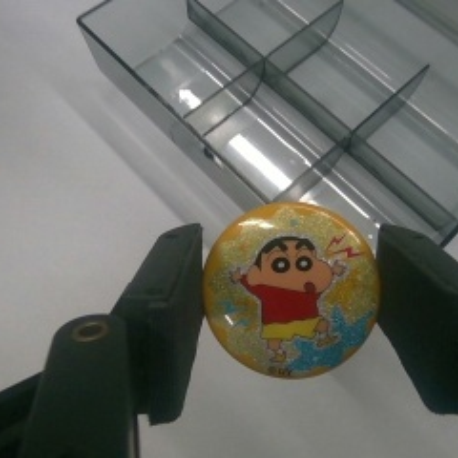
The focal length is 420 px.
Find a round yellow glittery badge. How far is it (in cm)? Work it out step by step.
Location: (292, 283)
Opposite edges: (205, 290), (378, 290)
Size in the image = 378 − 205 = 173 px
True size ≈ 3.6 cm
Distance from the camera = focal length × true size / size in the image = 420 × 3.6 / 173 = 8.7 cm
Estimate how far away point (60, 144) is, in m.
0.21
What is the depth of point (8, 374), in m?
0.17
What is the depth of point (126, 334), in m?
0.06
